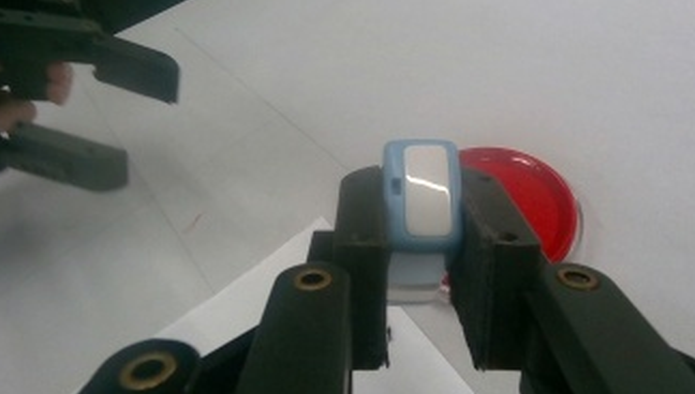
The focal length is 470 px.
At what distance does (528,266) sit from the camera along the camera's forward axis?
74mm

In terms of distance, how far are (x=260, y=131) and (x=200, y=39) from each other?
15.4 cm

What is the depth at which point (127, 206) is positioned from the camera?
279mm

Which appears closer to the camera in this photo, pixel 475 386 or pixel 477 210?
pixel 477 210

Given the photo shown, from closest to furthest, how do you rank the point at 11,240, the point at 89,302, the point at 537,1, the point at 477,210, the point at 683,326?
the point at 477,210, the point at 683,326, the point at 89,302, the point at 11,240, the point at 537,1

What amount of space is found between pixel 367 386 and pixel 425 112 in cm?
15.7

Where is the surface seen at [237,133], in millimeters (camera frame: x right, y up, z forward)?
(-70, 41, 301)

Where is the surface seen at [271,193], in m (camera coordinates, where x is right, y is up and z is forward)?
(-0.041, 0.002, 0.258)

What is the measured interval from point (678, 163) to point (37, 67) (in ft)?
0.969

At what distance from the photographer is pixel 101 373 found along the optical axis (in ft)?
0.194

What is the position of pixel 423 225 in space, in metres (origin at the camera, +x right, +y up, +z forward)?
(0.015, -0.005, 0.088)

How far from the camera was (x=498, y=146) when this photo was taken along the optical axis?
238 mm

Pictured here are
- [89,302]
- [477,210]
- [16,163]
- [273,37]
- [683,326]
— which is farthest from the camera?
[273,37]

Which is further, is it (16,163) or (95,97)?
(95,97)

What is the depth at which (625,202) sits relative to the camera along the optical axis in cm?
19.8

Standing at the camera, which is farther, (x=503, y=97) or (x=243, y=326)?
(x=503, y=97)

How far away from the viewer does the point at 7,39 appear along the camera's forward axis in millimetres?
203

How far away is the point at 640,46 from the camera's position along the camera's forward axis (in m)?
0.262

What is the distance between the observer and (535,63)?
0.902 ft

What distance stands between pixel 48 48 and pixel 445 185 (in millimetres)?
202

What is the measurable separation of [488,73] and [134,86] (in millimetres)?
198

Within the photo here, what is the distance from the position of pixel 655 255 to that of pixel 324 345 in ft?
0.572

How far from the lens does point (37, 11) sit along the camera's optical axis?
0.222 metres
